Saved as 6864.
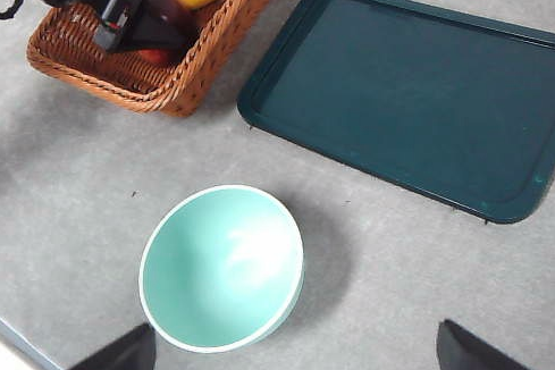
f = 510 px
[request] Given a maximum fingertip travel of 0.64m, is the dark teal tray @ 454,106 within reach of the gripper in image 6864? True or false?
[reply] True.
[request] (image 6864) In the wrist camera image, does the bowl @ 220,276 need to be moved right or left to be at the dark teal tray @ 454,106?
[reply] Right.
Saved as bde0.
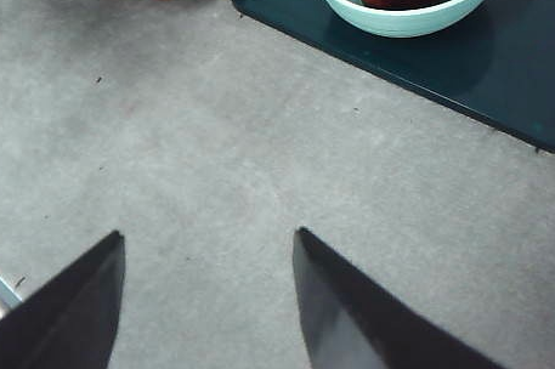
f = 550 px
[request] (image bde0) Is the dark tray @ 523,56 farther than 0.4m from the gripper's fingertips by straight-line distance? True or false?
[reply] False.
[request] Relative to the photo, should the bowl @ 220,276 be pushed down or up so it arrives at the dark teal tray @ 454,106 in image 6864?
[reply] Up.
